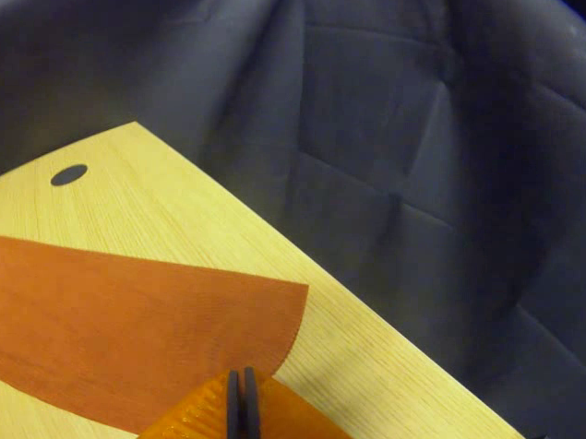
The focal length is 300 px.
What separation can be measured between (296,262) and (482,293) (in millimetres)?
523

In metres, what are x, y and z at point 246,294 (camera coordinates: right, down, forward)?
(-0.029, 0.055, 0.182)

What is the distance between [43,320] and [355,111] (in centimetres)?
63.1

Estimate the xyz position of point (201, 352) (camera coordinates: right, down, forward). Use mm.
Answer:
(-49, 85, 144)

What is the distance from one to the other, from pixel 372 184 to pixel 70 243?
0.567 metres

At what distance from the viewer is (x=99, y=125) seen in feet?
1.369

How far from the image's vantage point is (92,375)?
0.384ft

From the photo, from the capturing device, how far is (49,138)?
1.177 feet

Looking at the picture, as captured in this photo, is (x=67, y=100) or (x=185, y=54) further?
(x=185, y=54)

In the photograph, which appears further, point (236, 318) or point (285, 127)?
point (285, 127)

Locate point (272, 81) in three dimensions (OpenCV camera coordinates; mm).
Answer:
(-32, -350, 592)

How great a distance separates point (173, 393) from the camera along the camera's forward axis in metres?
0.120

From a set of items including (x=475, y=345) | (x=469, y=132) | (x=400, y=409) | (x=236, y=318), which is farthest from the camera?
(x=475, y=345)

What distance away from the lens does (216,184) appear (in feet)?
0.943

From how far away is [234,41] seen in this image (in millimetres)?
481

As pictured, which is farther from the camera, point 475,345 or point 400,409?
point 475,345

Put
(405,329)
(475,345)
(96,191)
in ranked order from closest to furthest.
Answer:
(96,191), (475,345), (405,329)

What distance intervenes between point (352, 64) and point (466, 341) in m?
0.731

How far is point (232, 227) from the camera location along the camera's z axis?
23.6cm

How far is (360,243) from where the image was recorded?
0.702 meters

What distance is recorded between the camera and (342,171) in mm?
661

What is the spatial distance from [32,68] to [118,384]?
0.503 metres

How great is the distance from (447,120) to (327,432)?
54.9 centimetres
